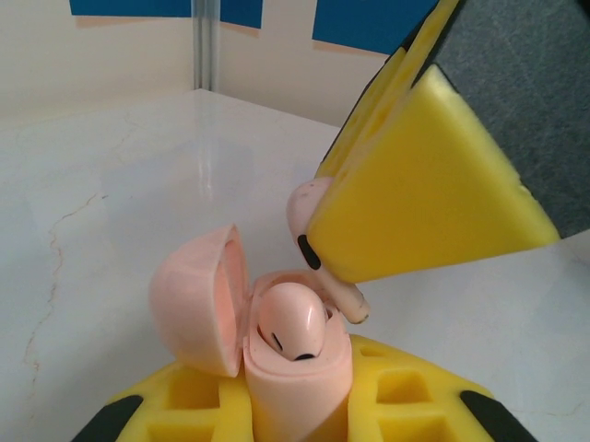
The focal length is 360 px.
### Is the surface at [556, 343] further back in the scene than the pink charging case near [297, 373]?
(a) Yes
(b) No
a

